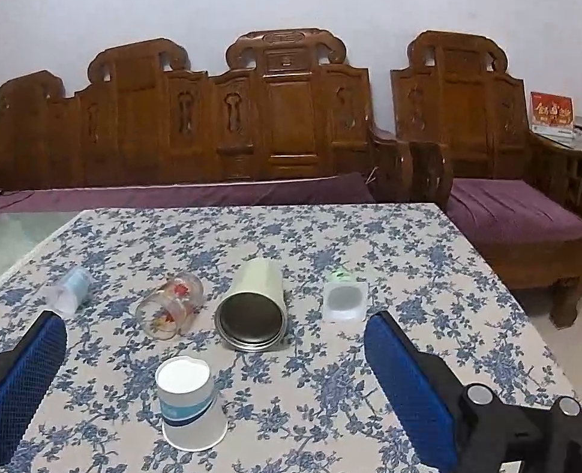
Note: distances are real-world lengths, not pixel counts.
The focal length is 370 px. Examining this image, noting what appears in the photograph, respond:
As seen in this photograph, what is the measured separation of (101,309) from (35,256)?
325mm

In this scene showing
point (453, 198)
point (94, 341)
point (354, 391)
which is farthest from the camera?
point (453, 198)

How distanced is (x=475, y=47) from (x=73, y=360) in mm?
1848

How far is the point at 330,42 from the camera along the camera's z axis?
144.1cm

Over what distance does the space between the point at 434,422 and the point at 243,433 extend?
1.087 ft

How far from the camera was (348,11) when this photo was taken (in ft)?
4.627

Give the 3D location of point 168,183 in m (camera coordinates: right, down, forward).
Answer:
(-0.557, -0.243, 1.612)

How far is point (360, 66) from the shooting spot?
4.938ft

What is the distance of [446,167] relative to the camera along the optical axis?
98.9cm

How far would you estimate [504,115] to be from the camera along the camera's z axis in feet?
4.806

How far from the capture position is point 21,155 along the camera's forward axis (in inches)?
62.82

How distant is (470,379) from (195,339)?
0.375 m

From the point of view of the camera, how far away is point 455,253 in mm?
702

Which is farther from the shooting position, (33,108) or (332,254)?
(33,108)

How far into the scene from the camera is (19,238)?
79.9 cm

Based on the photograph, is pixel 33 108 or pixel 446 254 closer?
pixel 446 254

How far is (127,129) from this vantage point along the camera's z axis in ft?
5.123

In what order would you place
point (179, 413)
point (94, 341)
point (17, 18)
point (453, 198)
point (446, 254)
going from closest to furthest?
point (179, 413) < point (94, 341) < point (446, 254) < point (453, 198) < point (17, 18)

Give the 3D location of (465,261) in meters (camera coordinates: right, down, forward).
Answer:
(0.348, 0.052, 0.674)

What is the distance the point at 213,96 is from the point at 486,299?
137.8 cm

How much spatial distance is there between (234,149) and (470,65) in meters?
1.174

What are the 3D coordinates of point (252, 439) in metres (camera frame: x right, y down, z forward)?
(-0.031, 0.213, 0.346)
